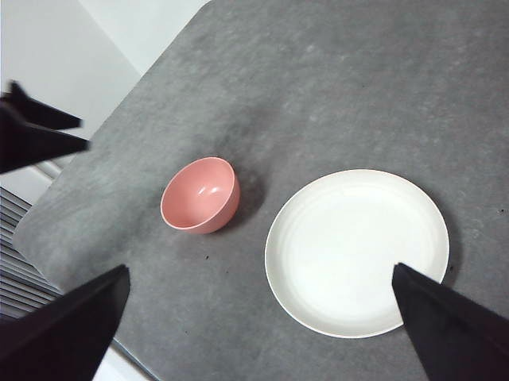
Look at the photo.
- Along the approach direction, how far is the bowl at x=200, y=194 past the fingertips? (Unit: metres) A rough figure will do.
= 0.40
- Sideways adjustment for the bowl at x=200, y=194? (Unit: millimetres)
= left 92
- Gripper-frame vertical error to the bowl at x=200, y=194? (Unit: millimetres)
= down 134
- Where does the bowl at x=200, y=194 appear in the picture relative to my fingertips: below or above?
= above
